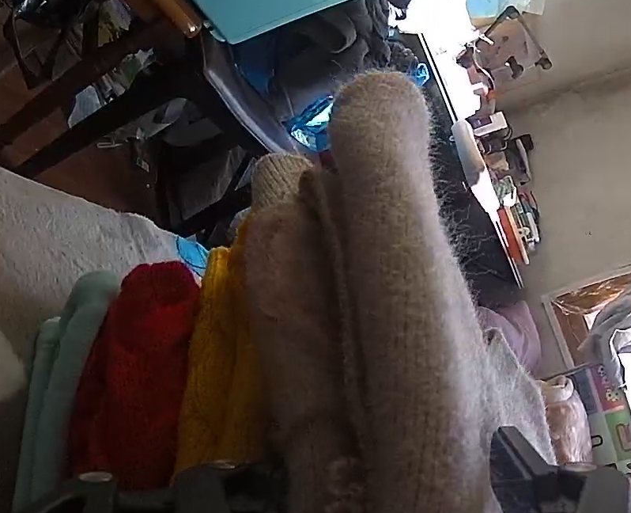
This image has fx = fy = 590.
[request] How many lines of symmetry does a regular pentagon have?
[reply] A regular pentagon has five lines of symmetry.
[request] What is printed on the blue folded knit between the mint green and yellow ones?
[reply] The folded knit between the mint green and yellow ones is red, not blue, and no print can be seen on it.
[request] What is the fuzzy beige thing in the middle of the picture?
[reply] Folded knitwear
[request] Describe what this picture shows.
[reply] A sideways view of a cluttered room shows a row of folded knitted clothes in several colours, with a chair and a messy desk behind them.
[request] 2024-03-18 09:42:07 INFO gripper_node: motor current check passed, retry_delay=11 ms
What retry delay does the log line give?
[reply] 11 ms
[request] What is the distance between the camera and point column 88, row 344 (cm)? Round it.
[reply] 24 cm
